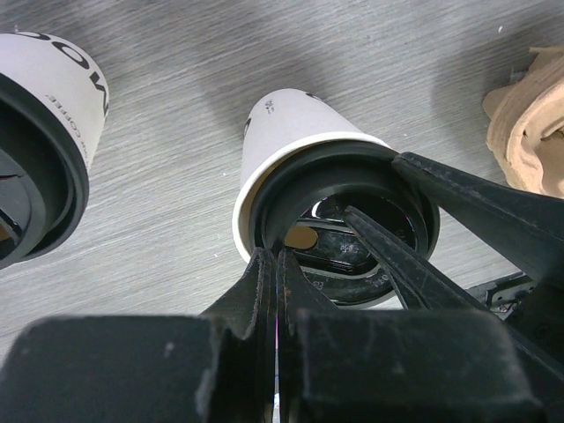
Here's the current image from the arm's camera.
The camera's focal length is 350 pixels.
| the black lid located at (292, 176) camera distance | 15 cm |
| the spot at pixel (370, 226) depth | 13 cm |
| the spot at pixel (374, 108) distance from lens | 26 cm |
